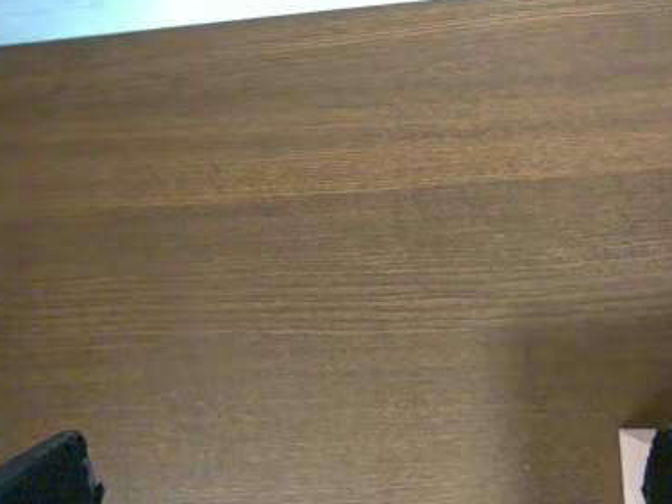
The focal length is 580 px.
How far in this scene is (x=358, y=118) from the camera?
17.42 inches

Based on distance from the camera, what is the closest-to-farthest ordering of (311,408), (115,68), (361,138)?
(311,408) < (361,138) < (115,68)

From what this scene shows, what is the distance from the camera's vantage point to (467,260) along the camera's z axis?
1.347 feet

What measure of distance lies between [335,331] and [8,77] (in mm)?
349

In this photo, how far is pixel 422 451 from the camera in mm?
394

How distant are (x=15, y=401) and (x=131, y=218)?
161 mm

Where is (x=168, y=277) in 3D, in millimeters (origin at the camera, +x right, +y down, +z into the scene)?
(-125, 19, 446)

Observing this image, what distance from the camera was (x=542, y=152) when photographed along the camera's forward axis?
415mm

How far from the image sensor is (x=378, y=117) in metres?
0.440

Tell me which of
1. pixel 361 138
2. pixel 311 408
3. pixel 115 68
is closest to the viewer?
pixel 311 408

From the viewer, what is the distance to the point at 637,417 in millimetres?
374

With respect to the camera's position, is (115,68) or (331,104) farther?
(115,68)

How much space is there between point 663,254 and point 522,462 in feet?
0.570

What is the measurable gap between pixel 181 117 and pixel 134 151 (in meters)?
0.045

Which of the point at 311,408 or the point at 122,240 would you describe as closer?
the point at 311,408

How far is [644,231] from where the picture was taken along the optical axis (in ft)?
1.290

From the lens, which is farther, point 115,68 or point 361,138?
point 115,68

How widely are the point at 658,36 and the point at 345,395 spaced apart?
351mm

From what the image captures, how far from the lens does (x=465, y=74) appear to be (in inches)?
17.10

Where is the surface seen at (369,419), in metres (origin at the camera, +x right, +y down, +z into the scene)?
(0.023, 0.116, 0.403)

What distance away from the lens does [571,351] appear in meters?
0.388

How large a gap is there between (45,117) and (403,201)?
0.986ft

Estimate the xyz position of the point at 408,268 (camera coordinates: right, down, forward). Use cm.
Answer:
(5.3, 1.2, 41.7)
